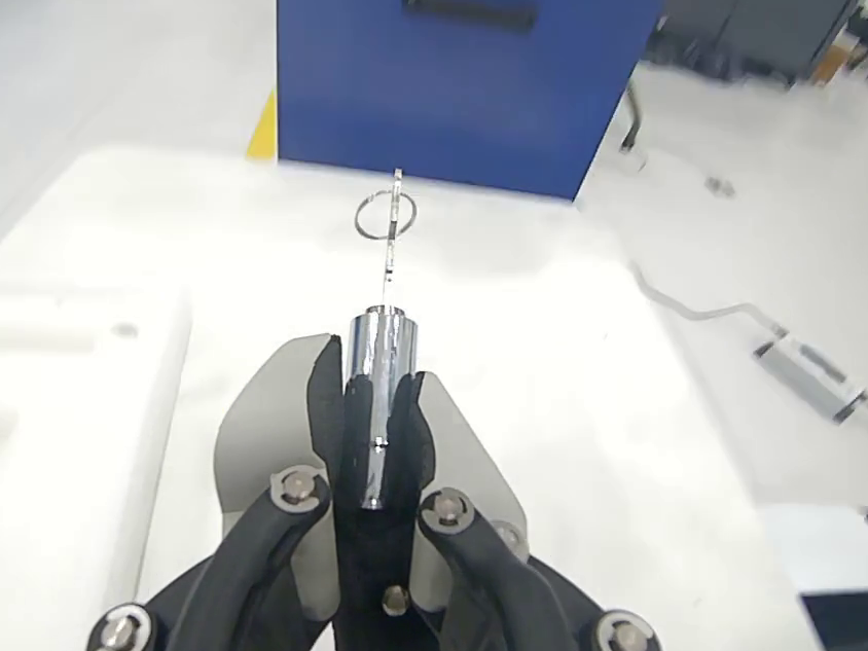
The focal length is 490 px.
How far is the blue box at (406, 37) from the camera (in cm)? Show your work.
True size: about 40.0 cm
Opposite edges: (278, 19), (632, 69)
Apparent size = sqrt((632 - 278)^2 + (69 - 19)^2) = 358 px
Distance = focal length * true size / apparent size = 490 * 40.0 / 358 = 54.7 cm
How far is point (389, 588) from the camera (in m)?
0.105
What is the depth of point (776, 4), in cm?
330.4
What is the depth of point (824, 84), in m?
3.961
